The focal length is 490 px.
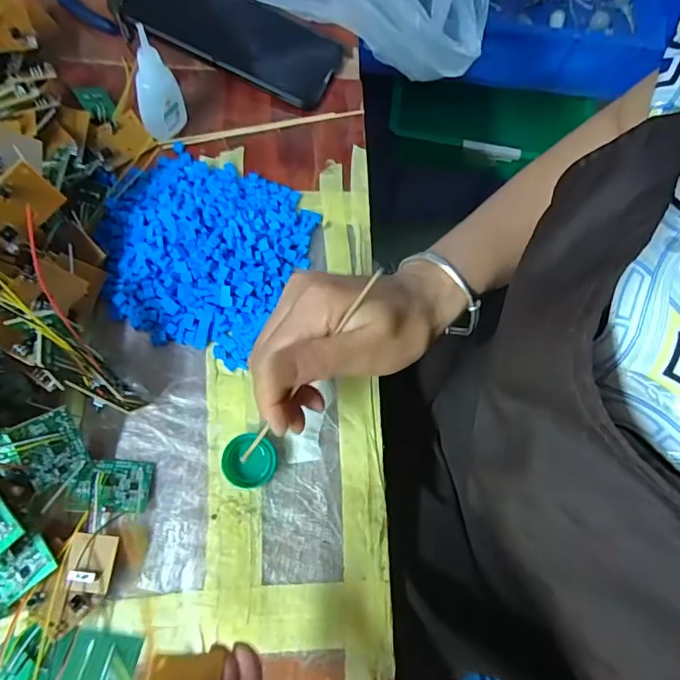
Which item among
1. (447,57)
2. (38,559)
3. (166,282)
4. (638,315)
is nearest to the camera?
(638,315)

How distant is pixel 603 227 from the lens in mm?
197

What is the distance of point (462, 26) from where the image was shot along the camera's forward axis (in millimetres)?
489

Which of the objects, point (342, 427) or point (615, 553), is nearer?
point (615, 553)

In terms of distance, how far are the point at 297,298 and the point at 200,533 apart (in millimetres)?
158

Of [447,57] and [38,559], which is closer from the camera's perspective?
[38,559]

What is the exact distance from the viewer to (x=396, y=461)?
36.3 centimetres

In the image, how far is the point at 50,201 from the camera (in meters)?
0.28

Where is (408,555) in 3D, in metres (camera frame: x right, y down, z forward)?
(0.045, 0.143, 0.325)

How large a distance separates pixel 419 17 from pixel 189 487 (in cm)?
41.7

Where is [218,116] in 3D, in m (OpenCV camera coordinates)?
(-0.103, -0.190, 0.414)

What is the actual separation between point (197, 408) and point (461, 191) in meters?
0.86

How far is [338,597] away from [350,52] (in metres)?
0.44

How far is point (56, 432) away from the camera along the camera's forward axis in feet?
0.90

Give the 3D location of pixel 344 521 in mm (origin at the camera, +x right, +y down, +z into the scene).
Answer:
(3, 113, 303)

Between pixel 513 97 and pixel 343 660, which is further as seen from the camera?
pixel 513 97

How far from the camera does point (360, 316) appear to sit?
0.24m

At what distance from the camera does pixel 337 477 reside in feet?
1.01

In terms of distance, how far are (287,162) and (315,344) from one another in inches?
8.58

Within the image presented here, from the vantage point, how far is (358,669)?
27.8 centimetres

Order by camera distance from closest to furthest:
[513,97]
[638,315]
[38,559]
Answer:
[638,315] < [38,559] < [513,97]

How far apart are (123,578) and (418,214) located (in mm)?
984

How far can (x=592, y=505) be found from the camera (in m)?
0.20
